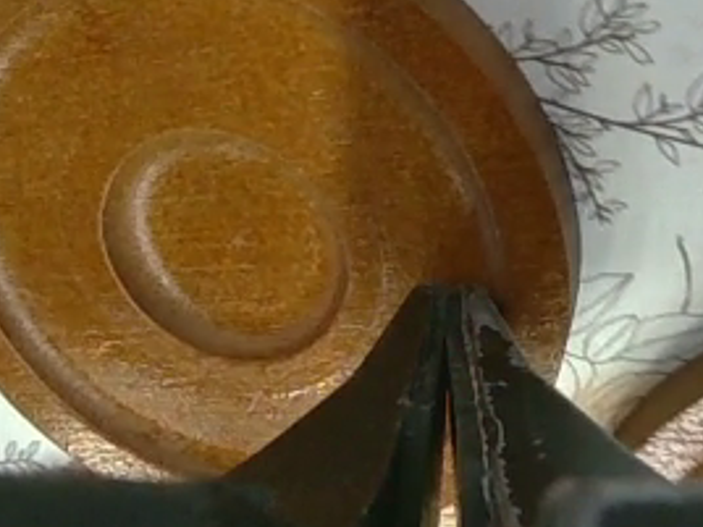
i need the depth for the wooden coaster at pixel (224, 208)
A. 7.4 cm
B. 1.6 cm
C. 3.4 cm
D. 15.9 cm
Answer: D.
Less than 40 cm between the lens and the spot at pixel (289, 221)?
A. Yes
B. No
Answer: A.
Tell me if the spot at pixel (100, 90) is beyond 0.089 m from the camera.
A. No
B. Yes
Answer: B.
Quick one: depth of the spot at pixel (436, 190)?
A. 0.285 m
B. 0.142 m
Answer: B.
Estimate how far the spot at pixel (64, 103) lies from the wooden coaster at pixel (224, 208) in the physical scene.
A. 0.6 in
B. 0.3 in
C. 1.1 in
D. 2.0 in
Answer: C.
